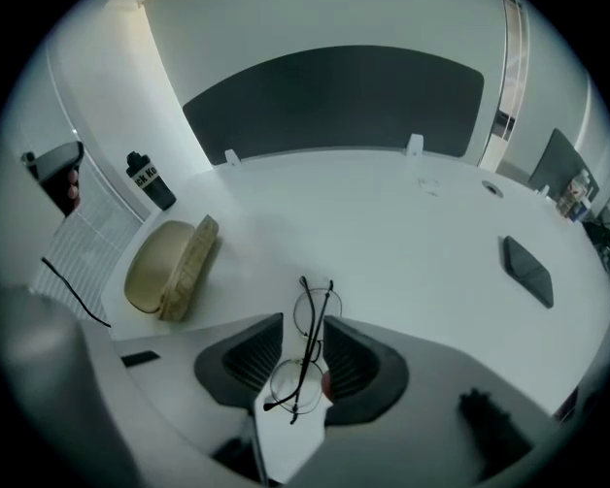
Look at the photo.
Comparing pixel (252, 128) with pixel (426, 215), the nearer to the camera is pixel (426, 215).
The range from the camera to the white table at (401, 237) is 167 mm.
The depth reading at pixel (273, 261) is 183 mm.
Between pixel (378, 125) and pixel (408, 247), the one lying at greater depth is pixel (378, 125).
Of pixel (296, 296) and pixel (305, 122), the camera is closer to pixel (296, 296).
